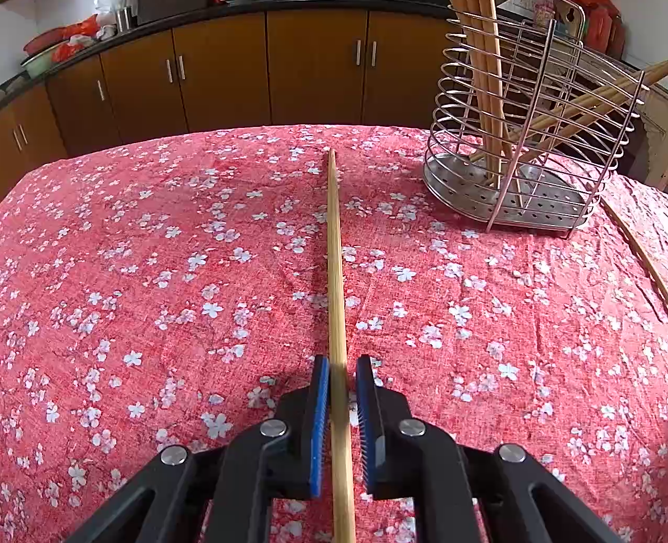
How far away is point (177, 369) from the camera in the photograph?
0.407ft

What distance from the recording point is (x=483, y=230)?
7.46 inches

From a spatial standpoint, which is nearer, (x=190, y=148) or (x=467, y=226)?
(x=467, y=226)

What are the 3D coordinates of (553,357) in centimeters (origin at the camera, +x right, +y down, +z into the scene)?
(10.8, 4.1, 12.8)

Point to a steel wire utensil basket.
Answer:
(527, 117)

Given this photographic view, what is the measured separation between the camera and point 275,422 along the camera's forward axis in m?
0.077

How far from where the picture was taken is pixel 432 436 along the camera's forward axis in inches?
2.76

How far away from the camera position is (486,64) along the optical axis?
0.438ft

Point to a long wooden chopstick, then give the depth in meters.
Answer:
[336,279], 0.152 meters

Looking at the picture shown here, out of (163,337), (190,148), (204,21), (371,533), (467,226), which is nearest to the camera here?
(371,533)

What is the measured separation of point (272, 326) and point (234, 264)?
45mm

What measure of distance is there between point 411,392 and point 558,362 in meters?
0.079

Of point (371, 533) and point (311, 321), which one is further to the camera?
point (311, 321)

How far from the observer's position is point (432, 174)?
0.199 metres

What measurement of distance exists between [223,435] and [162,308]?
7.3cm

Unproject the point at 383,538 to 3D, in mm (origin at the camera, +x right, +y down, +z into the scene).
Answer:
(16, 91, 82)

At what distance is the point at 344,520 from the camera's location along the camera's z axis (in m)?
0.082

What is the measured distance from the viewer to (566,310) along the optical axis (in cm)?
14.8

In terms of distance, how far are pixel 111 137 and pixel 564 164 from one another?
1664mm
